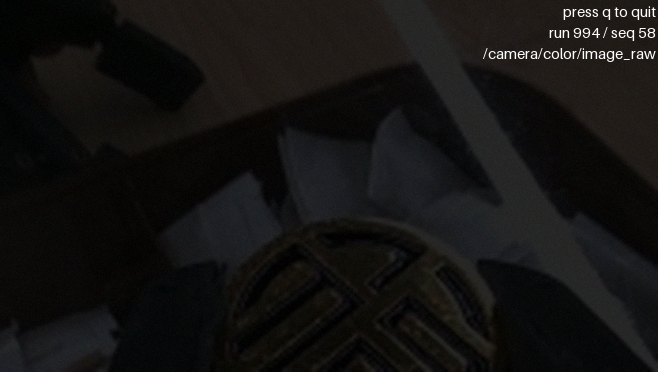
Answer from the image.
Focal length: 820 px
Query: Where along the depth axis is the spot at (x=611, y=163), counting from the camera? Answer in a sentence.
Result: Its depth is about 24.3 centimetres.
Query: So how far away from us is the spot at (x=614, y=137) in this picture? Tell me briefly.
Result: Close to 33.9 centimetres.
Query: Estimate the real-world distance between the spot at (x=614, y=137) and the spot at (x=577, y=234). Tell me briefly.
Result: About 11.9 centimetres apart.
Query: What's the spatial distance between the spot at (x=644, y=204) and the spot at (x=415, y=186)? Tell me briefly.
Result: Best guess: 6.6 centimetres.
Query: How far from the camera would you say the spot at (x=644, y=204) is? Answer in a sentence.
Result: The depth is 23.1 centimetres.
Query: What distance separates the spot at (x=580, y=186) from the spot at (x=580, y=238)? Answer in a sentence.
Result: They're about 2.0 centimetres apart.
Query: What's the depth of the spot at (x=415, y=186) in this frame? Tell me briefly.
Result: 25.8 centimetres.
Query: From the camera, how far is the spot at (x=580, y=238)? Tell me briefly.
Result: Approximately 23.4 centimetres.
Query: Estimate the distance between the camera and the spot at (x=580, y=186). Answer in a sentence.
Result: The camera is 24.8 centimetres from the spot at (x=580, y=186).
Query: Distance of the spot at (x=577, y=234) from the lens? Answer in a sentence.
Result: The camera is 23.4 centimetres from the spot at (x=577, y=234).
